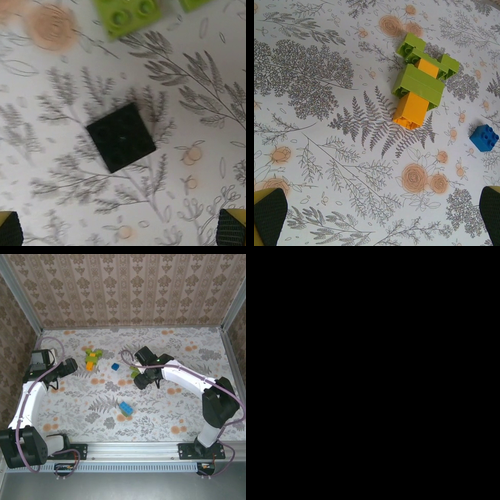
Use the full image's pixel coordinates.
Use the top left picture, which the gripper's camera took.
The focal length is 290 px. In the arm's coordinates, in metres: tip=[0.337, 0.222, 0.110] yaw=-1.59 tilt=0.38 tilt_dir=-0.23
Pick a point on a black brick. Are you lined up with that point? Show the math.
Black brick: pixel (120, 137)
Spot straight below the gripper: (107, 168)
Error right in the picture ≈ 0.008 m
Error up in the picture ≈ 0.018 m
Picture right, in the arm's axes = (cos(yaw), sin(yaw)) = (cos(-1.59), sin(-1.59)) = (-0.019, -1.000)
Picture up, in the arm's axes = (-sin(yaw), cos(yaw)) = (1.000, -0.019)
Move = error right · picture right + error up · picture up = 0.008 · (-0.019, -1.000) + 0.018 · (1.000, -0.019) = (0.018, -0.008) m
Target = tip + move = (0.337, 0.222) + (0.018, -0.008) = (0.355, 0.214) m
Length of the move = √(0.018² + (-0.008)²) = 0.01970 m
Lined up (within 0.02 m)? 0.01970 < 0.02, so yes
